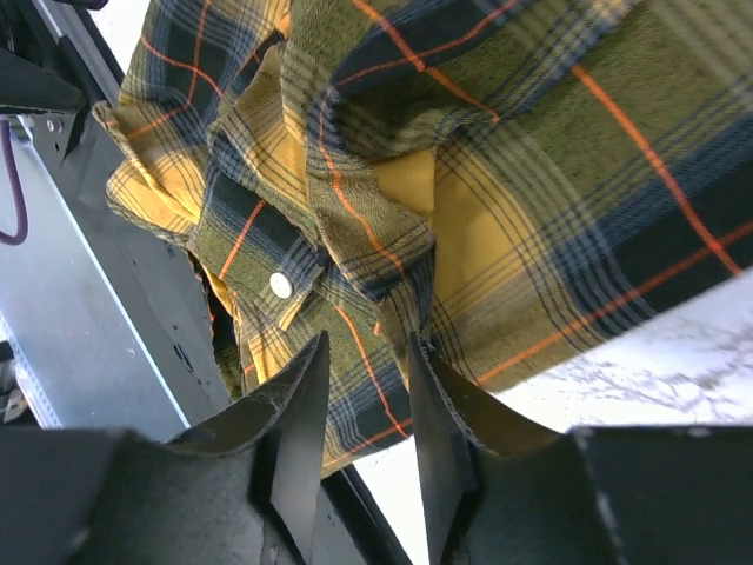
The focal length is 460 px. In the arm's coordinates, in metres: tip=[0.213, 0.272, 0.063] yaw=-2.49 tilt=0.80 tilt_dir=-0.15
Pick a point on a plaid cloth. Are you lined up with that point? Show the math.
Plaid cloth: at (367, 353)
Spot straight below the gripper: (430, 308)
Offset right in the picture ≈ -0.032 m
Offset up in the picture ≈ -0.029 m
Picture right, in the arm's axes = (cos(yaw), sin(yaw)) = (cos(-2.49), sin(-2.49)) = (-0.795, -0.606)
Picture up, in the arm's axes = (-sin(yaw), cos(yaw)) = (0.606, -0.795)
Move = offset right · picture right + offset up · picture up = -0.032 · (-0.795, -0.606) + (-0.029) · (0.606, -0.795) = (0.008, 0.042) m
Target = tip + move = (0.213, 0.272) + (0.008, 0.042) = (0.221, 0.314) m
Length of the move = √(0.008² + 0.042²) = 0.043 m
Lined up (within 0.02 m)? 0.043 ≥ 0.02, so no
